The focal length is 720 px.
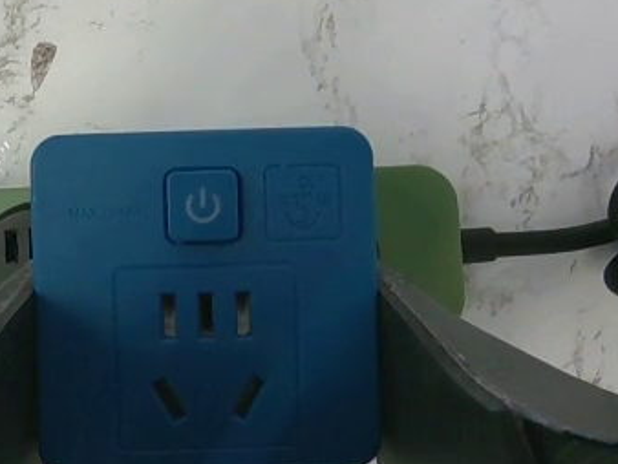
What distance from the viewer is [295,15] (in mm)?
218

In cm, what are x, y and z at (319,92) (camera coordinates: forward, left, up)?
(21.9, -0.3, 4.3)

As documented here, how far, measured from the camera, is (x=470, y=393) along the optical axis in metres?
0.09

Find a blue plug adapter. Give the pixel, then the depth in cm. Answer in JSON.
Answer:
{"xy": [207, 300], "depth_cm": 12.3}

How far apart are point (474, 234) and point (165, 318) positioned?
11.9cm

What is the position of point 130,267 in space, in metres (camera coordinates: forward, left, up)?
(0.120, 0.030, -0.006)

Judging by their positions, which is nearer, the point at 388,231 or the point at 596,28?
the point at 388,231

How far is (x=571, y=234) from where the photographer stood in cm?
22.0

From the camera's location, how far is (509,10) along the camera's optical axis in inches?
8.89

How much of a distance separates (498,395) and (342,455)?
4.6 cm

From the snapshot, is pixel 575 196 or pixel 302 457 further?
pixel 575 196

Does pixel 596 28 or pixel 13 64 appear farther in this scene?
pixel 596 28

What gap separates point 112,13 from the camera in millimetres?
212

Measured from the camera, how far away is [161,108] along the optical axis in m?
0.21

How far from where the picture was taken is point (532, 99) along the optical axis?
0.23 meters

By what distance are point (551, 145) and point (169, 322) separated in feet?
0.49

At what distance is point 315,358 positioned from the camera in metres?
0.12

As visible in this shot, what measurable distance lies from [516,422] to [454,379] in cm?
1.8
